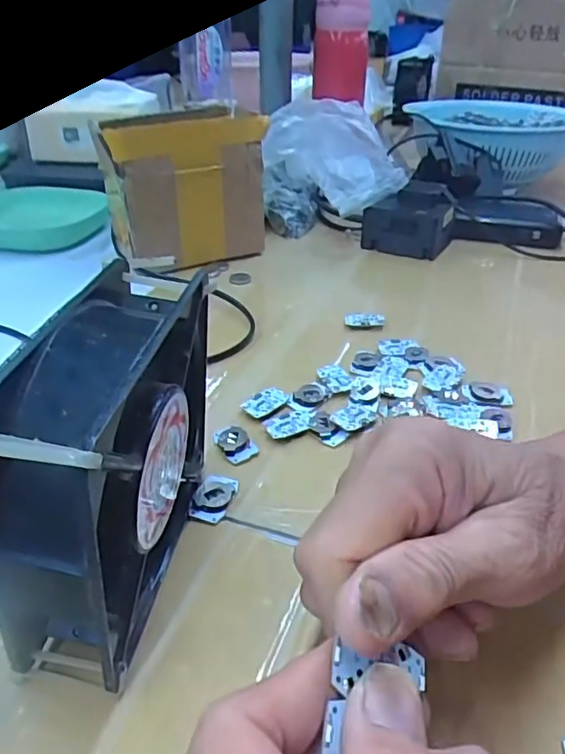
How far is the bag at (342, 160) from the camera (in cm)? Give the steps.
Edge pixels: (263, 174), (406, 174)
Physical size ~ 14.8 cm
Size in pixels = 406 - 263 = 143 px
Focal length ~ 580 px
Depth = focal length * physical size / size in pixels = 580 * 14.8 / 143 = 60.0 cm
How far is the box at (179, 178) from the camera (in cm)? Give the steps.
Edge pixels: (89, 125), (268, 124)
Physical size ~ 16.4 cm
Size in pixels = sqrt((268 - 89)**2 + (125 - 124)**2) = 179 px
Depth = focal length * physical size / size in pixels = 580 * 16.4 / 179 = 53.1 cm
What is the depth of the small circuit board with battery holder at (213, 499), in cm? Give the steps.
Edge pixels: (224, 476), (200, 521)
Physical size ~ 2.5 cm
Size in pixels = sqrt((224 - 200)**2 + (521 - 476)**2) = 51 px
Depth = focal length * physical size / size in pixels = 580 * 2.5 / 51 = 28.4 cm
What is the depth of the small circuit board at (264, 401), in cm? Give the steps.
Edge pixels: (247, 415), (283, 391)
Physical size ~ 2.7 cm
Size in pixels = sqrt((283 - 247)**2 + (415 - 391)**2) = 43 px
Depth = focal length * physical size / size in pixels = 580 * 2.7 / 43 = 36.4 cm
